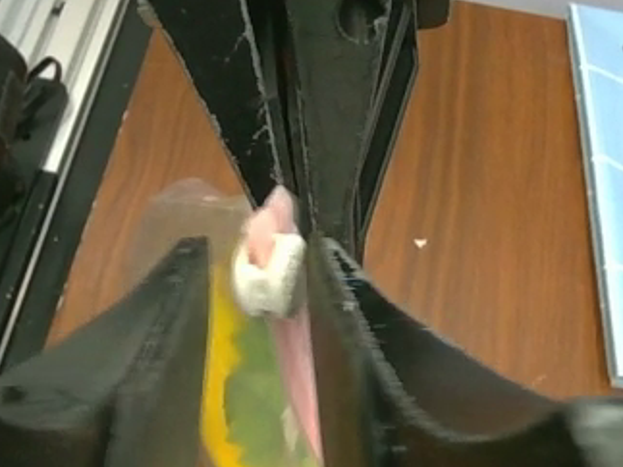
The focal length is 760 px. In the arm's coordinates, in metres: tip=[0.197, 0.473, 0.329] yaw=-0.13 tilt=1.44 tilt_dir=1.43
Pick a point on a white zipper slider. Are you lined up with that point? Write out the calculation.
White zipper slider: pixel (269, 267)
Going straight down, the gripper lands at: (257, 251)
Offset right in the picture ~ 0.002 m
Offset up in the picture ~ -0.006 m
Picture right, in the arm's axes = (cos(yaw), sin(yaw)) = (cos(-0.13), sin(-0.13)) = (0.992, -0.130)
Picture up, in the arm's axes = (-sin(yaw), cos(yaw)) = (0.130, 0.992)
Move = offset right * picture right + offset up * picture up = 0.002 * (0.992, -0.130) + (-0.006) * (0.130, 0.992) = (0.001, -0.006) m
New position = tip + move = (0.197, 0.473) + (0.001, -0.006) = (0.198, 0.467) m
Length of the move = sqrt(0.001**2 + (-0.006)**2) = 0.006 m
Lined up (within 0.02 m)? 0.006 < 0.02, so yes
